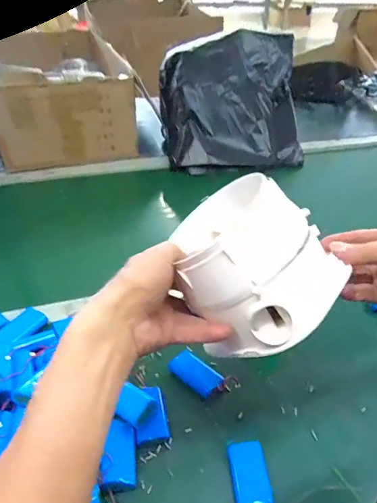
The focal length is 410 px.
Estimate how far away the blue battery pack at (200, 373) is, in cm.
51.5
